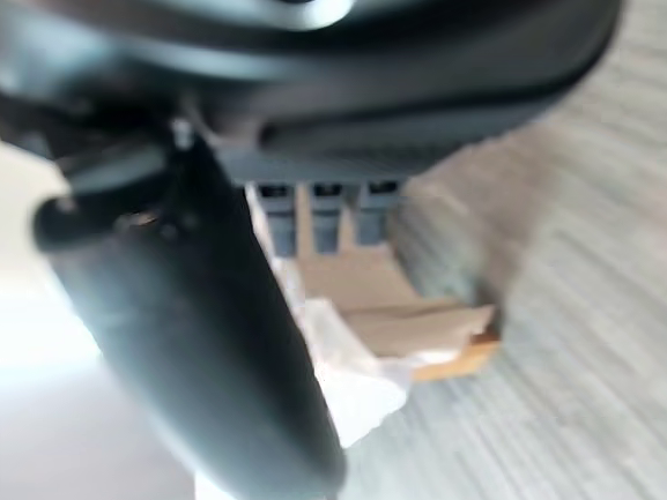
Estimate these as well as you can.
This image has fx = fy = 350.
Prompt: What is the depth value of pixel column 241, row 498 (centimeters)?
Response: 7.5 cm

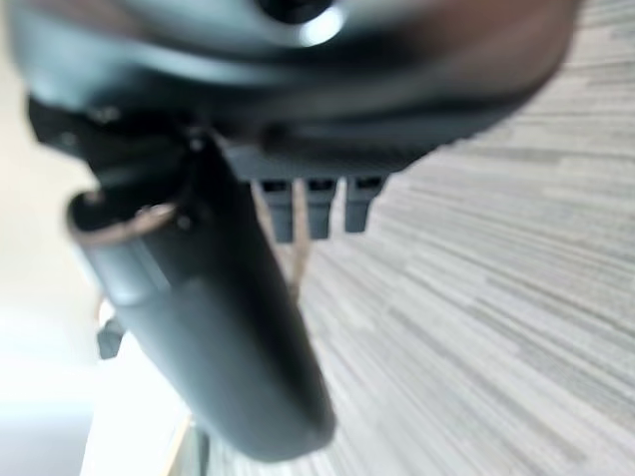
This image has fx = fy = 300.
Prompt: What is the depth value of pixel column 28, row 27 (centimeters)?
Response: 4.7 cm

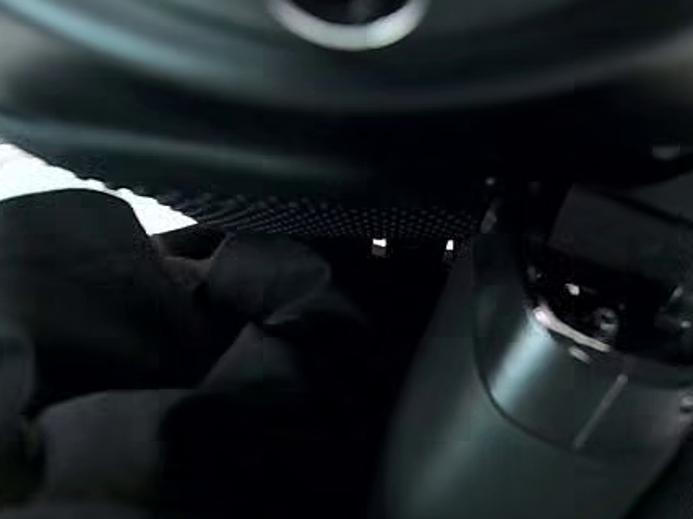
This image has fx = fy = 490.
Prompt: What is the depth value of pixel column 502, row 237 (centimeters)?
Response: 6.3 cm

